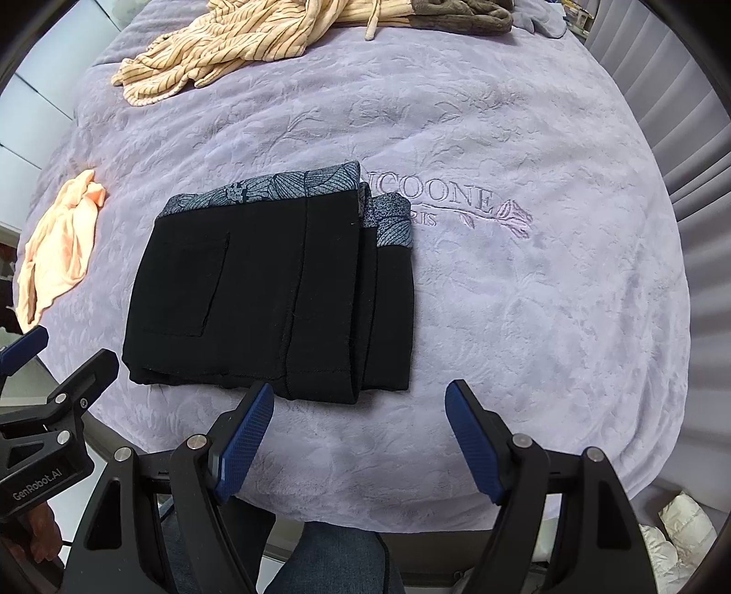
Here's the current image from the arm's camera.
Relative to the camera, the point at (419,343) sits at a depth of 22.2 cm.
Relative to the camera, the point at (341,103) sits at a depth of 25.8 cm.
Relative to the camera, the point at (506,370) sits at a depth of 20.8 cm.
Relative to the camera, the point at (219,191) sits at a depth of 23.5 cm.
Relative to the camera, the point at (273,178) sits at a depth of 22.6 cm.
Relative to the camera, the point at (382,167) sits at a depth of 25.0 cm.
